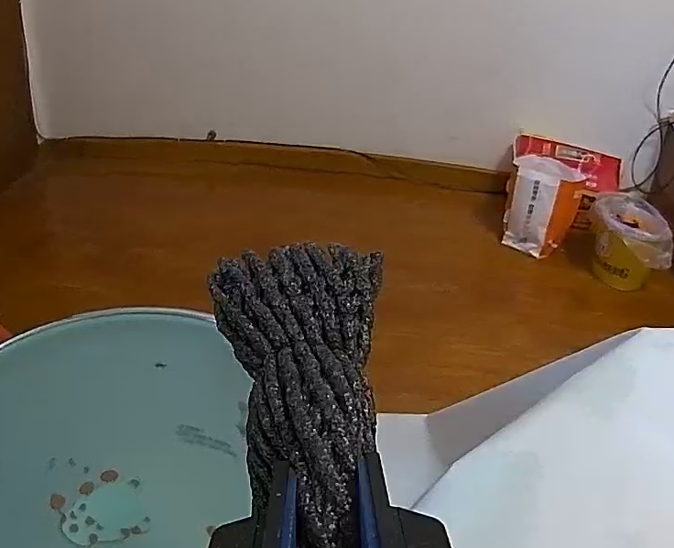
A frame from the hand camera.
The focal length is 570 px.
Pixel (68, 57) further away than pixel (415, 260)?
Yes

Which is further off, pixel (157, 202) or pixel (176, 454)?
Pixel (157, 202)

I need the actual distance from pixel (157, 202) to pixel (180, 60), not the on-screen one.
0.57 m

